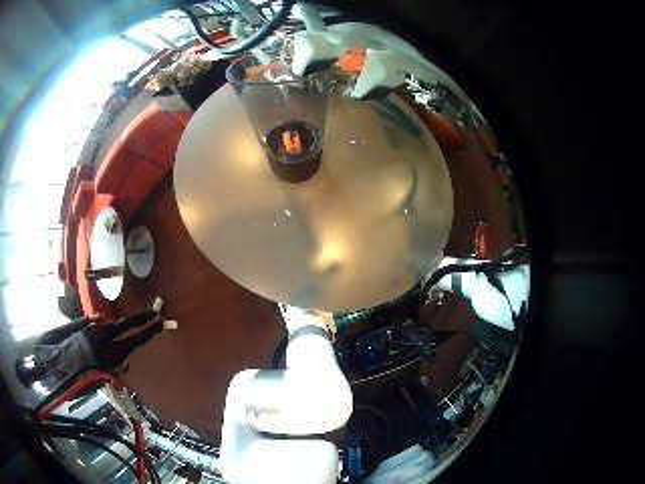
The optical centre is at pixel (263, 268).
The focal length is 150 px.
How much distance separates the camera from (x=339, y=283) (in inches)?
12.90

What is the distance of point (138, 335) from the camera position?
104.1 cm

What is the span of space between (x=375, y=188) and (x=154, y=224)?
6.055 ft

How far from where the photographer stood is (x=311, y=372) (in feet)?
0.550

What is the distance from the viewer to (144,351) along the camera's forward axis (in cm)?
170.2

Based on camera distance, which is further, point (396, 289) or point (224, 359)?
point (224, 359)

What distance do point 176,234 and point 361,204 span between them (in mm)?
1496

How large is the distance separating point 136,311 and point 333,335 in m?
2.280

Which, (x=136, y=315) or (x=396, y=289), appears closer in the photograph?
(x=396, y=289)

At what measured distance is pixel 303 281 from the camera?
1.137 feet

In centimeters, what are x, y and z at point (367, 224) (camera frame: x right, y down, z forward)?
(24.4, -10.1, 29.5)

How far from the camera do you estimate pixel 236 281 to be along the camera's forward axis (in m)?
0.383

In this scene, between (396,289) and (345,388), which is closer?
(345,388)

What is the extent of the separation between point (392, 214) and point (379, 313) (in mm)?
281

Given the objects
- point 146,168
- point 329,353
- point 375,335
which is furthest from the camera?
point 146,168

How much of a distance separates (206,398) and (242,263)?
216.9cm

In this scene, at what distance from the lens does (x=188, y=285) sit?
1349 millimetres

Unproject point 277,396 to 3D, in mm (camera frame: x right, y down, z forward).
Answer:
(18, 152, 145)

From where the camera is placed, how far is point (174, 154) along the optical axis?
3.501ft

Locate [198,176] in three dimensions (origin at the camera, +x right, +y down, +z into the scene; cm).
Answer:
(-18.3, -26.9, 37.6)

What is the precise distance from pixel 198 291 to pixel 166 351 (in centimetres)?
107.3

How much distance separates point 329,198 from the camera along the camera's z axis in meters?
0.309

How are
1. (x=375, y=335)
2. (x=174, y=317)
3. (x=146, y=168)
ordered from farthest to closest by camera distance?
(x=174, y=317) > (x=146, y=168) > (x=375, y=335)
